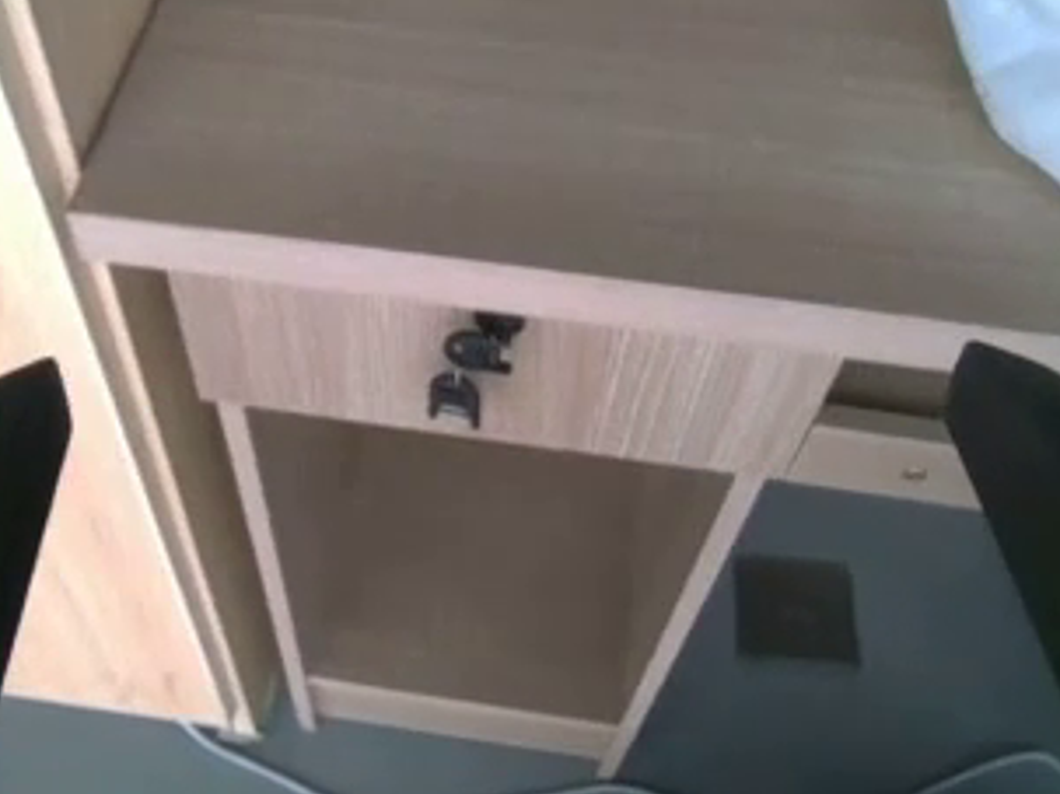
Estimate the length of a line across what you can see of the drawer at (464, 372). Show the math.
Real size: about 28.8 cm
Endpoints: (186, 335), (810, 418)
Apparent size = sqrt((810 - 186)^2 + (418 - 335)^2) = 629 px
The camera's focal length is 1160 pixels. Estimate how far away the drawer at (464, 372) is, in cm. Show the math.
Distance from the camera = focal length * real size / apparent size = 1160 * 28.8 / 629 = 53.1 cm
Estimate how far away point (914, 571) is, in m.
1.180
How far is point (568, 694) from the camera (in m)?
0.968
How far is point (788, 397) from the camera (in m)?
0.511
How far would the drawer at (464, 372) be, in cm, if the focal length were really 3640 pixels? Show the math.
Distance from the camera = focal length * real size / apparent size = 3640 * 28.8 / 629 = 166.7 cm
